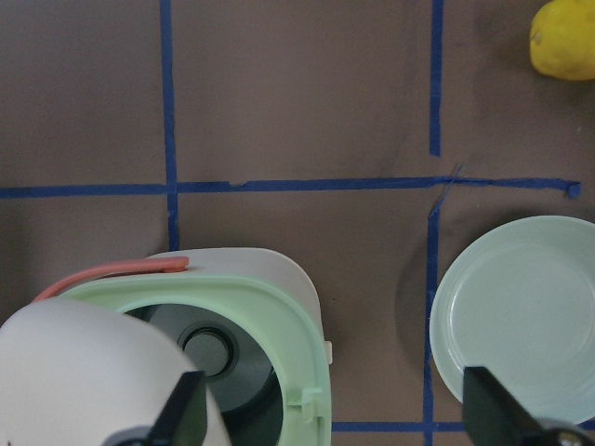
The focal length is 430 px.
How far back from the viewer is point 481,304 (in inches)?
15.72

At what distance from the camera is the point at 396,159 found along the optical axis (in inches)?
15.61

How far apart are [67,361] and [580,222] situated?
1.322 ft

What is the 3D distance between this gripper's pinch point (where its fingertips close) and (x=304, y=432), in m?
0.115

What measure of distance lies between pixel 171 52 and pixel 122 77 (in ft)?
0.170

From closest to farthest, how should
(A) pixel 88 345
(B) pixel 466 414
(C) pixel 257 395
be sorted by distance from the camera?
(B) pixel 466 414, (A) pixel 88 345, (C) pixel 257 395

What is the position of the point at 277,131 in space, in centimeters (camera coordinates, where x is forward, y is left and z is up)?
(39.8, 2.4, 8.2)

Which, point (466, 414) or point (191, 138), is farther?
point (191, 138)

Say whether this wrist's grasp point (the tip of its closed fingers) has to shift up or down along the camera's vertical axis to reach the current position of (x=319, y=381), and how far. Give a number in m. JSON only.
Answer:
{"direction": "down", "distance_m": 0.036}

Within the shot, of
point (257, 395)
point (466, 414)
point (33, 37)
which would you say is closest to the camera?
point (466, 414)

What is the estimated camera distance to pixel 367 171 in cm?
39.9

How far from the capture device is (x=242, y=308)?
24.0 centimetres

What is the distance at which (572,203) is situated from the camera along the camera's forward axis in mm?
395

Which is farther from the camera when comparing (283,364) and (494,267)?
(494,267)

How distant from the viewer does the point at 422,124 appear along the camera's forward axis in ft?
1.286

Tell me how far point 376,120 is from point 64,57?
0.962 feet

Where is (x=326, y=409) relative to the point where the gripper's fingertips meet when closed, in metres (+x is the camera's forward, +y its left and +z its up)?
(0.095, -0.003, -0.052)

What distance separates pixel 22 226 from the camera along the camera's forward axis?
41.7 cm

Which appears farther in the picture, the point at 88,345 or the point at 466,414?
the point at 88,345

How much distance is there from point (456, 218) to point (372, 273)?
93 millimetres

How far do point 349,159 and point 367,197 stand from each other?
0.130 ft

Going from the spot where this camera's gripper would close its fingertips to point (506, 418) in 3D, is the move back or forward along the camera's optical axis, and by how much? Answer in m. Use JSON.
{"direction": "back", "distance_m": 0.044}

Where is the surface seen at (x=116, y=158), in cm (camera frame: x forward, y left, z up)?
(40.6, 17.6, 5.8)

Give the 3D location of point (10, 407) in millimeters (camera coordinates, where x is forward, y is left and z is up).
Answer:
(235, 161, -103)

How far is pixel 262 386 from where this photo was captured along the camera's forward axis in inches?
14.57

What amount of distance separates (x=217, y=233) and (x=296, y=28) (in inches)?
7.96

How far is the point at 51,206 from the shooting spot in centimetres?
41.4
